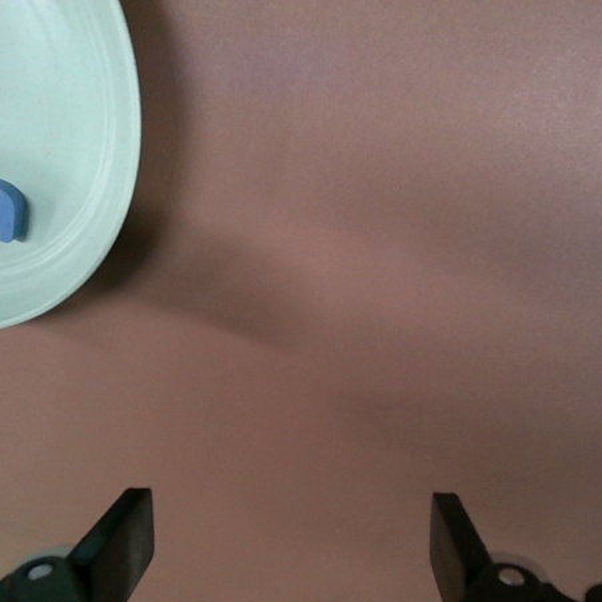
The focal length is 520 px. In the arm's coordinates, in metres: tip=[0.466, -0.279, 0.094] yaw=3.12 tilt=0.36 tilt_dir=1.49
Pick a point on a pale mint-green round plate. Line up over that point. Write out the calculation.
Pale mint-green round plate: at (19, 92)
Spot straight below the gripper: (306, 362)
Error right in the image ≈ -0.107 m
Error up in the image ≈ 0.125 m
Image right, in the arm's axes = (cos(yaw), sin(yaw)) = (cos(3.12), sin(3.12)) = (-1.000, 0.022)
Image up, in the arm's axes = (-sin(yaw), cos(yaw)) = (-0.022, -1.000)
Move = error right × image right + error up × image up = -0.107 × (-1.000, 0.022) + 0.125 × (-0.022, -1.000) = (0.104, -0.127) m
Target = tip + move = (0.466, -0.279) + (0.104, -0.127) = (0.570, -0.406) m
Length of the move = √(0.104² + (-0.127)²) = 0.164 m
Lined up before the move (within 0.02 m)? 0.164 ≥ 0.02, so no
